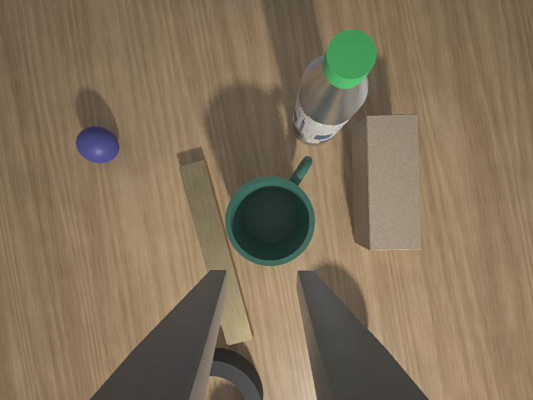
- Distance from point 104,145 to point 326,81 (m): 0.232
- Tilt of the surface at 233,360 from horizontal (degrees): 90
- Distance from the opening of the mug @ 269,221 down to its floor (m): 0.065
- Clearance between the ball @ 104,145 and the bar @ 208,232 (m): 0.069
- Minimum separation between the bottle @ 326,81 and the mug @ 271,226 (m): 0.020
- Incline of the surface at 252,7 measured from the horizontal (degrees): 0
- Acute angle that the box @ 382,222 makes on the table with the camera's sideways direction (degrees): 89
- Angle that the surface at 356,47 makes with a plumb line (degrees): 90
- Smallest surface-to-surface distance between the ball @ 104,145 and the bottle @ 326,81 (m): 0.195
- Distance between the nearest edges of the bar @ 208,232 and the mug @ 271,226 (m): 0.019
